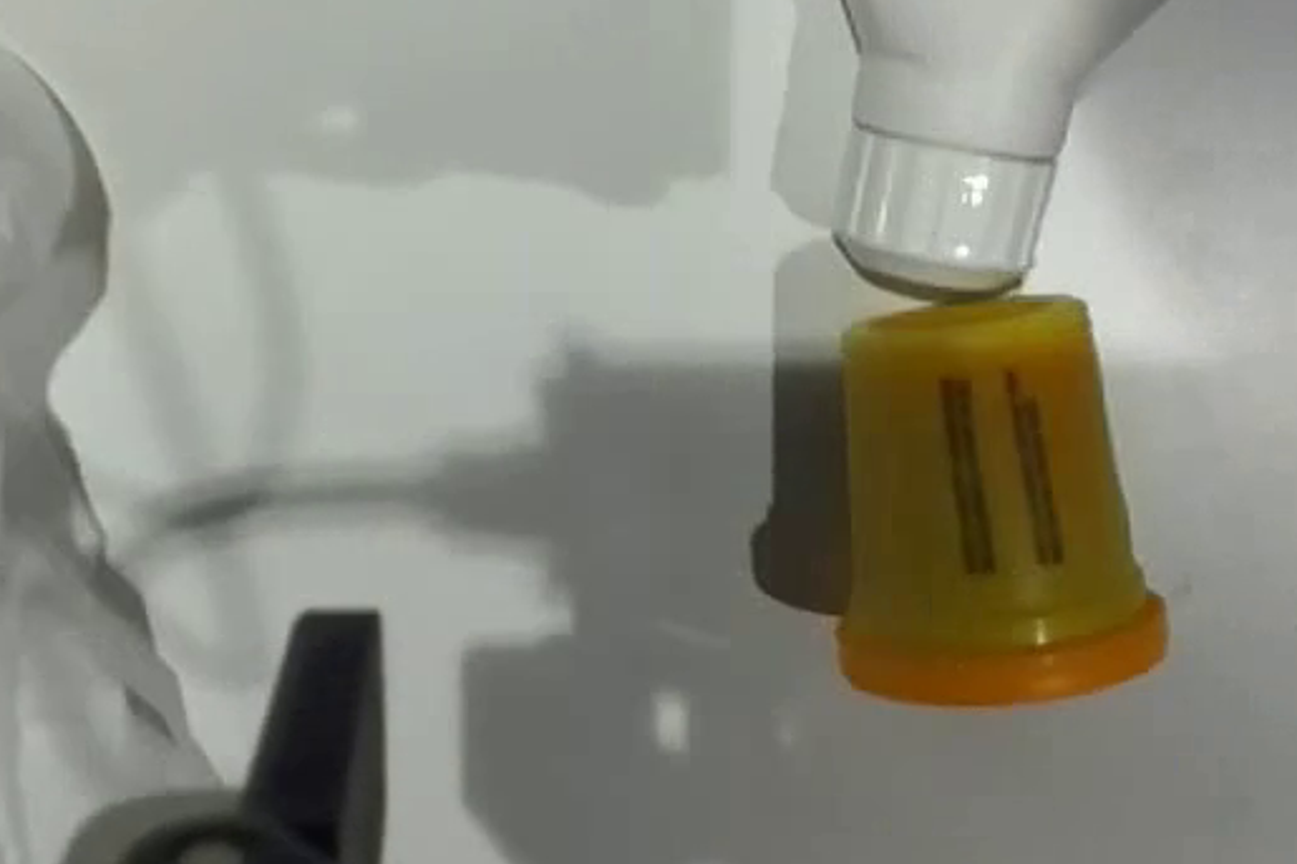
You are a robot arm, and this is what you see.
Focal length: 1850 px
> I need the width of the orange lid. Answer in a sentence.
The physical width of the orange lid comes out to 4.2 cm.
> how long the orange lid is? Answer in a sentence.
The actual length of the orange lid is close to 6.1 cm.
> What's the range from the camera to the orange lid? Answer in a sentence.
Looking through the camera, the orange lid is about 27.7 cm away.
